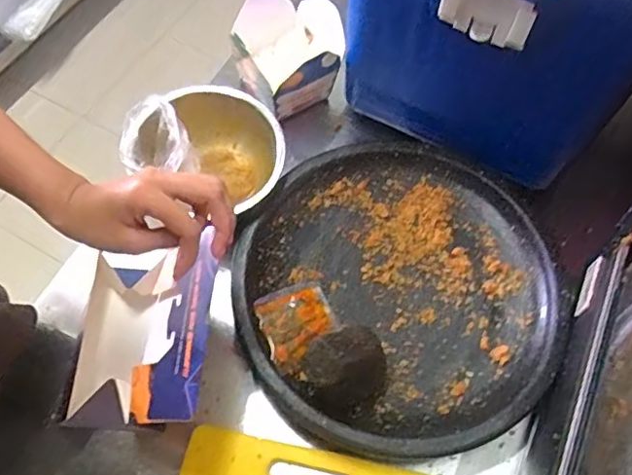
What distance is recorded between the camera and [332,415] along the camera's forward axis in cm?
54.8

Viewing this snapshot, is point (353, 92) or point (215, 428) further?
point (353, 92)

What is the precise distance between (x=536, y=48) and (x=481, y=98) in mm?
90

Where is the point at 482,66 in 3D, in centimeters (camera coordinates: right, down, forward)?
(15.9, -16.2, 54.8)

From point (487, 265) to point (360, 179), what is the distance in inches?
6.80

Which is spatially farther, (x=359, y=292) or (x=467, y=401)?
(x=359, y=292)

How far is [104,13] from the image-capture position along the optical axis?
6.265 feet

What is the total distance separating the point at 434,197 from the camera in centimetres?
67.1

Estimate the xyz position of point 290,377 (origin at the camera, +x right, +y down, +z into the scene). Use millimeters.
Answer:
(-25, 136, 561)

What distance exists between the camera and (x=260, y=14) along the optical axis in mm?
746

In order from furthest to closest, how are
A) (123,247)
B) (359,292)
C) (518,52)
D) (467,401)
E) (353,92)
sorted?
(353,92)
(359,292)
(467,401)
(518,52)
(123,247)

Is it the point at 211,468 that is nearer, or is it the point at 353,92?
the point at 211,468

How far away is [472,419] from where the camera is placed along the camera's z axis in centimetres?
54.9

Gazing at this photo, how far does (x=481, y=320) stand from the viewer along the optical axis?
0.61 meters

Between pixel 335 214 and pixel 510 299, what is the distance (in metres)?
0.21

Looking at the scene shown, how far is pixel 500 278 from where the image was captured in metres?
0.63

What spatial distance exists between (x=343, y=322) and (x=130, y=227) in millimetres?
256

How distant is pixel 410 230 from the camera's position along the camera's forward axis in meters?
0.66

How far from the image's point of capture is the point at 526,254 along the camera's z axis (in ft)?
2.08

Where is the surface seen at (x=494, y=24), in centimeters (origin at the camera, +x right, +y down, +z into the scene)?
(15.5, -18.4, 50.0)

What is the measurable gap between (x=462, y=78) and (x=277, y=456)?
0.41m

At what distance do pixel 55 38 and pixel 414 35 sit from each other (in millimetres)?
1728

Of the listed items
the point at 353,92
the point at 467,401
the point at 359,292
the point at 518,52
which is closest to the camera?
the point at 518,52
